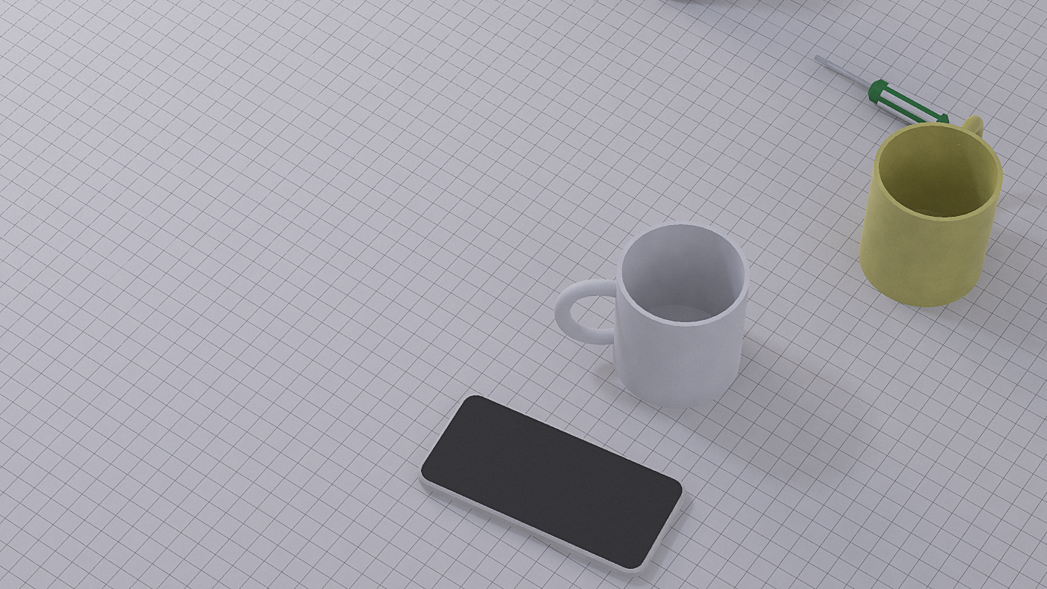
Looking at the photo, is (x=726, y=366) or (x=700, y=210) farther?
(x=700, y=210)

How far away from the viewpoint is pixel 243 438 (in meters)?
1.571

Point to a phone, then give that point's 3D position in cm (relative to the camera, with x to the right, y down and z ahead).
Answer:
[553,485], at (1.8, 11.3, 154.2)

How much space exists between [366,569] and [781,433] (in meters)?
0.266

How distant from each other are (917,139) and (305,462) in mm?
428

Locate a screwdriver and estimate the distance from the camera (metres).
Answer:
(893, 98), 1.715 metres

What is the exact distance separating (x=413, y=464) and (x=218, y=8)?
399 mm

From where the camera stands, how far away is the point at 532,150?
1708 mm

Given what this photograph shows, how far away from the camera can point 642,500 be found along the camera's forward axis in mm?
1536

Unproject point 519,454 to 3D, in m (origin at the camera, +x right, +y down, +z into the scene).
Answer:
(-0.002, 0.096, 1.555)

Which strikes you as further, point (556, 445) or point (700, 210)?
point (700, 210)

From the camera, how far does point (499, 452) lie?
1.556 metres

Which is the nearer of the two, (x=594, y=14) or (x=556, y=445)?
(x=556, y=445)

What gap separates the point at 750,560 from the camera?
1.521 m

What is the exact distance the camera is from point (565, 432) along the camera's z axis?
5.133ft

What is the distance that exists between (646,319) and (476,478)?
0.139 meters

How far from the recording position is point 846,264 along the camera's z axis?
1.652 meters

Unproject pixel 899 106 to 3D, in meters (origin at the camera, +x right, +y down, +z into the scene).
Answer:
(0.248, -0.124, 1.714)

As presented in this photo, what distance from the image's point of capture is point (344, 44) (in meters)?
1.764
